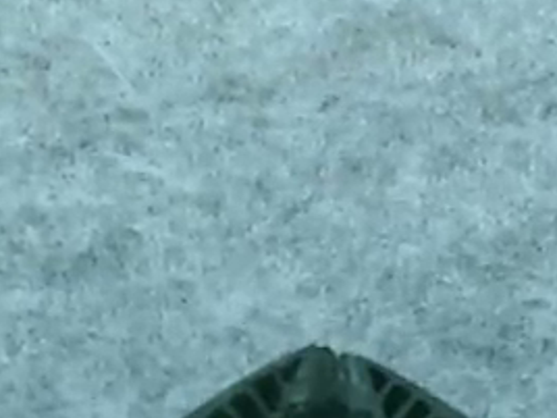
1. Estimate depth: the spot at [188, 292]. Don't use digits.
sixteen centimetres
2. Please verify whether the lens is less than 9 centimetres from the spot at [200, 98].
nope
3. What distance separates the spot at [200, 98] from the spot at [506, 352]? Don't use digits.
seven centimetres
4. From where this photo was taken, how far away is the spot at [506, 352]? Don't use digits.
fifteen centimetres
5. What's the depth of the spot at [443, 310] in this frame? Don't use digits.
fifteen centimetres
